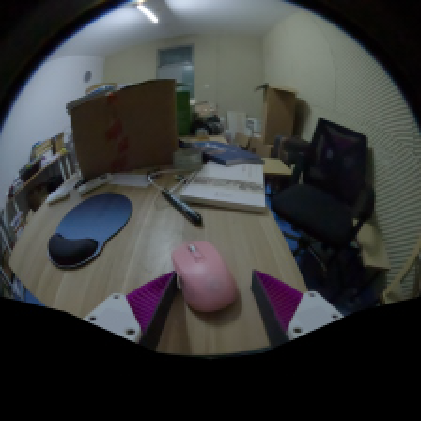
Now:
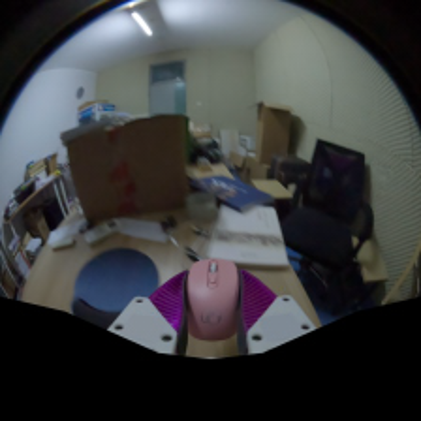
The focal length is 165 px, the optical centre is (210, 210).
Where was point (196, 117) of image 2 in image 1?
[202, 97]
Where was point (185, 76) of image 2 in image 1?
[193, 59]
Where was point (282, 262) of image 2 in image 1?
[259, 204]
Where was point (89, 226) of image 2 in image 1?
[83, 181]
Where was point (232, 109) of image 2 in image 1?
[239, 92]
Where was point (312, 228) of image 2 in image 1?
[310, 203]
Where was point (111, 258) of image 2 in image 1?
[96, 201]
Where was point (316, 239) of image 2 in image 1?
[313, 213]
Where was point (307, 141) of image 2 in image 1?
[311, 124]
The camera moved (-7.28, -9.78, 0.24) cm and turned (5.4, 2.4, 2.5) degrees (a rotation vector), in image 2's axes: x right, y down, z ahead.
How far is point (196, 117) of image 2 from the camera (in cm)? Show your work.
Same point in image 1: (202, 97)
Lens distortion: too large to triangulate
Depth by eye ~ 320.3 cm
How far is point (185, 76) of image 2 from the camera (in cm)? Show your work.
Same point in image 1: (193, 59)
Lens distortion: too large to triangulate
Depth by eye ~ 270.4 cm
